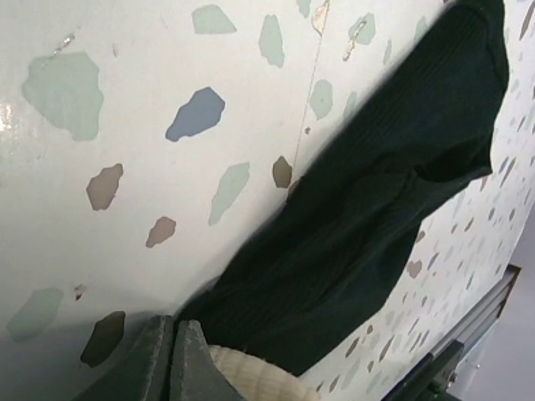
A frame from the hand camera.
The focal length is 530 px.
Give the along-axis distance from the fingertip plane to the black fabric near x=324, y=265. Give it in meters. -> about 0.037 m
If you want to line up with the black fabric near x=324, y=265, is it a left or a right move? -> right
